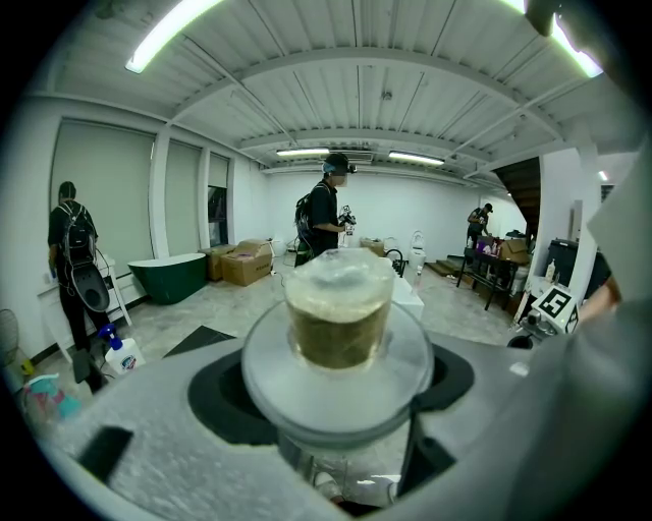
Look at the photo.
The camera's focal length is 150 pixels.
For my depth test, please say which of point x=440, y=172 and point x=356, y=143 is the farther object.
Point x=440, y=172
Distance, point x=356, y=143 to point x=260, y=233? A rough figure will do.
About 3.5 metres
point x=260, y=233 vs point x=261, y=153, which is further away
Point x=260, y=233
